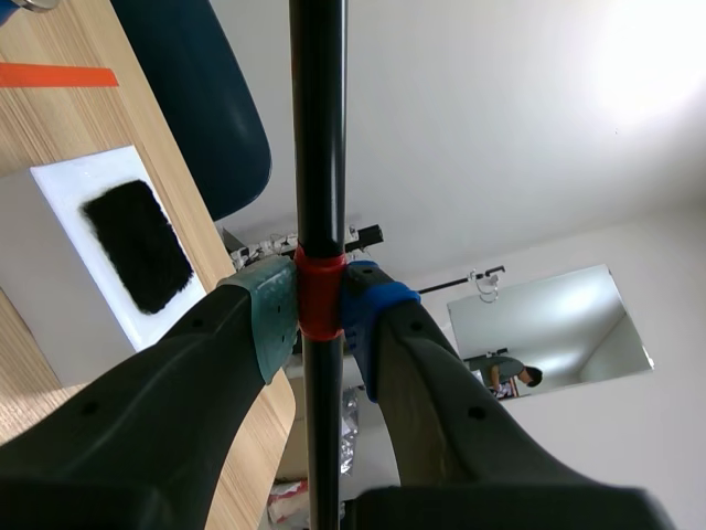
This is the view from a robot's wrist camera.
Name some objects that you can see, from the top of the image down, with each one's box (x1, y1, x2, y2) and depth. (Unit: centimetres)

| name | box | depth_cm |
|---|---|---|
| dark blue chair | [111, 0, 271, 220] | 61.9 |
| orange strip | [0, 63, 118, 87] | 38.6 |
| white box | [0, 146, 205, 386] | 29.4 |
| rectangular mirror | [448, 265, 654, 399] | 275.5 |

